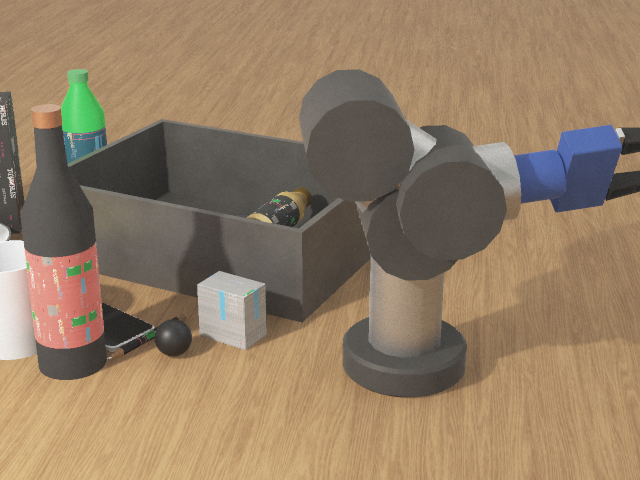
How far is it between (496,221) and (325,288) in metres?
0.35

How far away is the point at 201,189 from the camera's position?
1.66 m

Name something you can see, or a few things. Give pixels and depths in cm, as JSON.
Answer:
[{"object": "box", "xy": [232, 310], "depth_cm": 122.5}, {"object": "pencil", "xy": [141, 340], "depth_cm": 124.3}]

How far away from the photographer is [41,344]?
1.17 metres

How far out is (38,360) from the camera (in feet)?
3.90

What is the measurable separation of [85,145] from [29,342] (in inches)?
17.85

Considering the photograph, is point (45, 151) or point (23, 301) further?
point (23, 301)

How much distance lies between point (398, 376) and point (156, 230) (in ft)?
1.30

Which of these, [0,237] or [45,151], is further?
[0,237]

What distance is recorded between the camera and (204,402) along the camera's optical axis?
113.5 centimetres

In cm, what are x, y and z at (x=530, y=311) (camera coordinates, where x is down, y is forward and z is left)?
(9.0, 132.8, -26.4)

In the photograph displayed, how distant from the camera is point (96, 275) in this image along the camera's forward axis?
115.9 centimetres

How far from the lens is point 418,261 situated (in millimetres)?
1089

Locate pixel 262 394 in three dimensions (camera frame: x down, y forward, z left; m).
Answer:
(0.168, 1.150, 0.062)

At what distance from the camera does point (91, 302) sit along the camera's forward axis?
3.796ft

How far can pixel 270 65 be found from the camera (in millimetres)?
2433

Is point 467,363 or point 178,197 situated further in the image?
point 178,197

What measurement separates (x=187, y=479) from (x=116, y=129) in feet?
3.63
